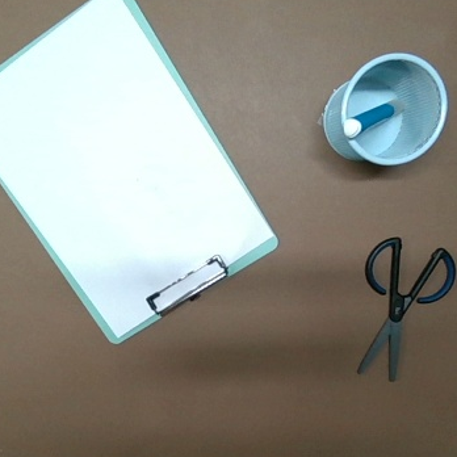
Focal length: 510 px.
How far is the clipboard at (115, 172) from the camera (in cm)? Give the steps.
True size ~ 30.9 cm
Edge pixels: (33, 41), (193, 297)
Size in pixels = sqrt((193 - 33)**2 + (297 - 41)**2) = 302 px
Depth = focal length * true size / size in pixels = 510 * 30.9 / 302 = 52.2 cm
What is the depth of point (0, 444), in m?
0.62
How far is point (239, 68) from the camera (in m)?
0.51
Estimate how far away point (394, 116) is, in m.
0.51
